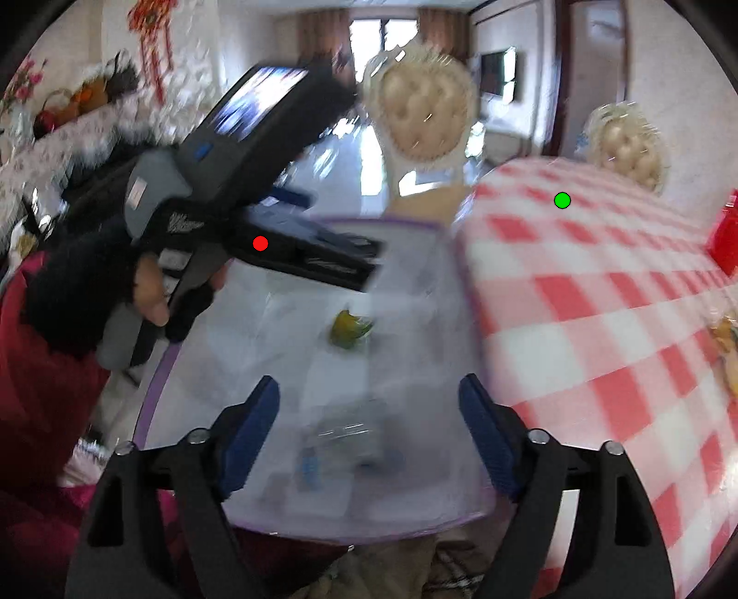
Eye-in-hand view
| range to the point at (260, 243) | 12.1 cm |
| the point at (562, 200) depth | 37.7 cm |
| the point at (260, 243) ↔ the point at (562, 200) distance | 48.0 cm |
